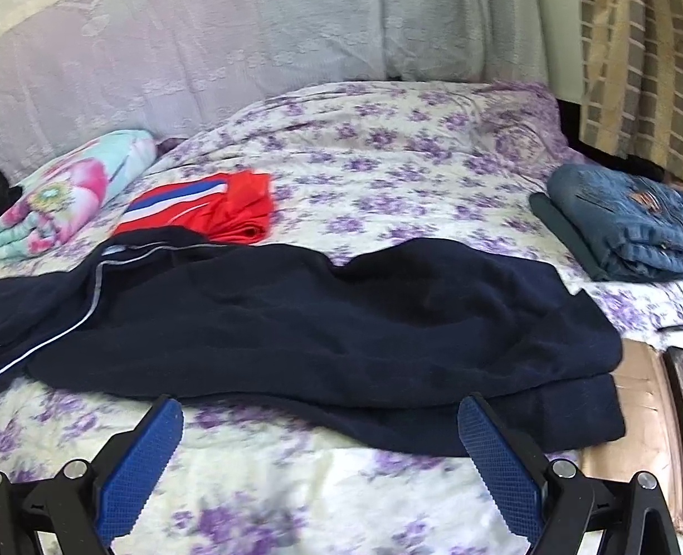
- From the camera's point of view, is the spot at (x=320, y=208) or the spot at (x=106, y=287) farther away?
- the spot at (x=320, y=208)
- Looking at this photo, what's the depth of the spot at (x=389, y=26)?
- 62cm
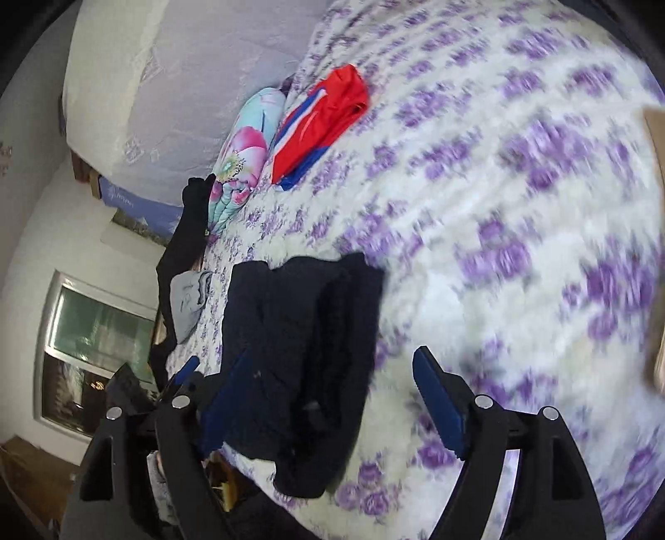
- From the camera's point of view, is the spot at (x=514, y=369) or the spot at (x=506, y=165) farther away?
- the spot at (x=506, y=165)
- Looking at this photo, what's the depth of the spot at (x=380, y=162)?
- 23cm
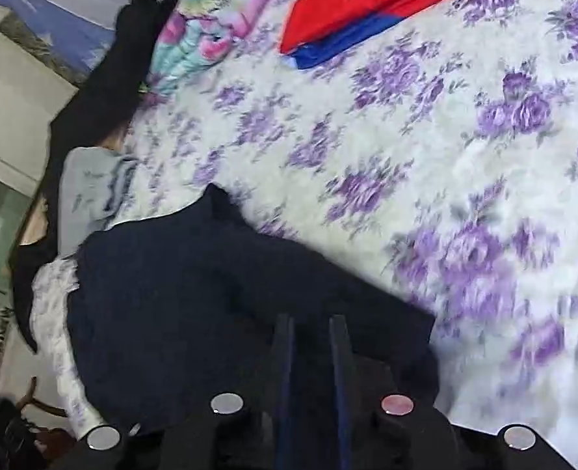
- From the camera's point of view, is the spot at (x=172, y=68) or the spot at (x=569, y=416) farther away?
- the spot at (x=172, y=68)
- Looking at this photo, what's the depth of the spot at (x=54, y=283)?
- 79cm
